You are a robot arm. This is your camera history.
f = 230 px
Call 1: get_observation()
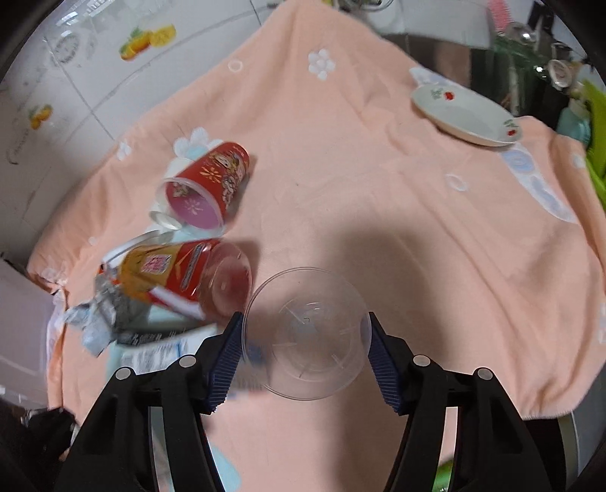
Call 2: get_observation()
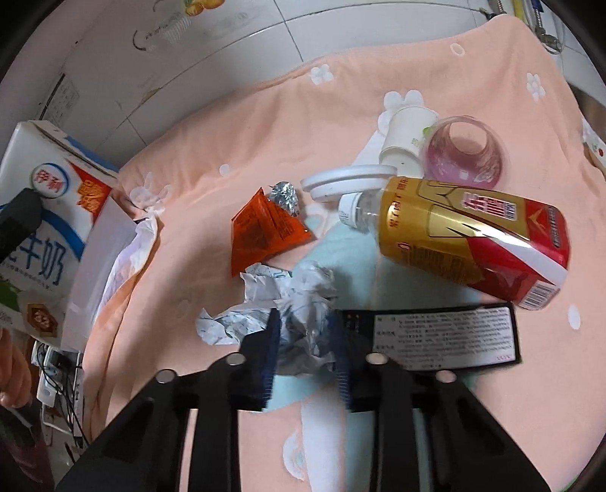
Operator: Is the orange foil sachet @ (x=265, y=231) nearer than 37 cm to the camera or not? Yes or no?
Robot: Yes.
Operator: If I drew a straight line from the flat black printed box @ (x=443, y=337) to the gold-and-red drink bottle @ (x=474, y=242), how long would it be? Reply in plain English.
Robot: The flat black printed box @ (x=443, y=337) and the gold-and-red drink bottle @ (x=474, y=242) sit about 5.9 cm from each other.
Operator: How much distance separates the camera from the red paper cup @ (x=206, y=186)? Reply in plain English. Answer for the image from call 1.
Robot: The estimated depth of the red paper cup @ (x=206, y=186) from the camera is 21.3 cm.
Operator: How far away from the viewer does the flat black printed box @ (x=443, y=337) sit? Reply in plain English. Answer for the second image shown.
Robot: Relative to the camera, the flat black printed box @ (x=443, y=337) sits at a depth of 11.7 cm.
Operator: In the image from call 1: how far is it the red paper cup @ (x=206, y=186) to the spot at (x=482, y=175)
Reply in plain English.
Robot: The spot at (x=482, y=175) lies at a distance from the red paper cup @ (x=206, y=186) of about 30.2 cm.
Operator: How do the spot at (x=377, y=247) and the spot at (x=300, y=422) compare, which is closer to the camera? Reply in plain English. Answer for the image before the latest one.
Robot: Comparing the spot at (x=377, y=247) with the spot at (x=300, y=422), the nearer to the camera is the spot at (x=300, y=422).
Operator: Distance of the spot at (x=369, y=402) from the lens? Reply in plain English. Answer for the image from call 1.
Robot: The range from the camera to the spot at (x=369, y=402) is 13.6 cm.
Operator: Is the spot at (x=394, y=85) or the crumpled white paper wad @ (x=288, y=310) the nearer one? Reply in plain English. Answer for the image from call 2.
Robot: Between the spot at (x=394, y=85) and the crumpled white paper wad @ (x=288, y=310), the lens is nearest to the crumpled white paper wad @ (x=288, y=310).
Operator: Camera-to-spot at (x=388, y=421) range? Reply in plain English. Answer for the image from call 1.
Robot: The distance between the camera and the spot at (x=388, y=421) comes out to 12.4 cm.
